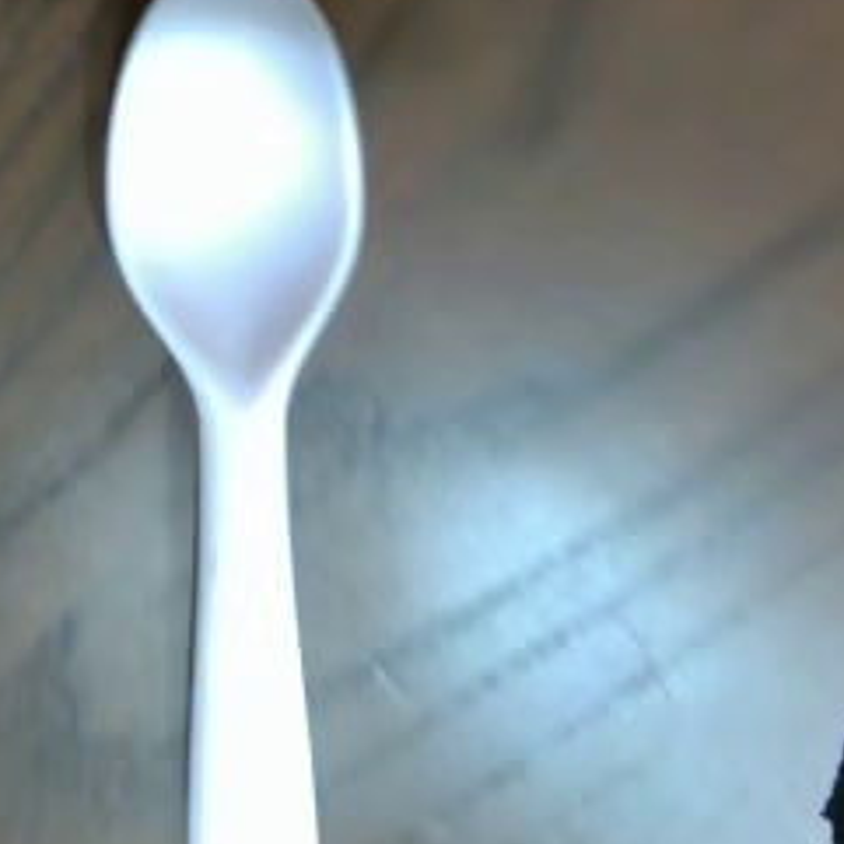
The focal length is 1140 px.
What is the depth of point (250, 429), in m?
0.163
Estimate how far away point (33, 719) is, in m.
0.183
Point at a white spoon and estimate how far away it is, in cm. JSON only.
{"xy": [236, 152], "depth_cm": 14.4}
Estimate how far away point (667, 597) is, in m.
0.186
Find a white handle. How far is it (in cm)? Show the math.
Location: (250, 779)
Opposite edges: (194, 668), (302, 668)
Size in the image = 302 - 194 = 108 px
True size ≈ 1.7 cm
Depth = focal length × true size / size in the image = 1140 × 1.7 / 108 = 17.9 cm
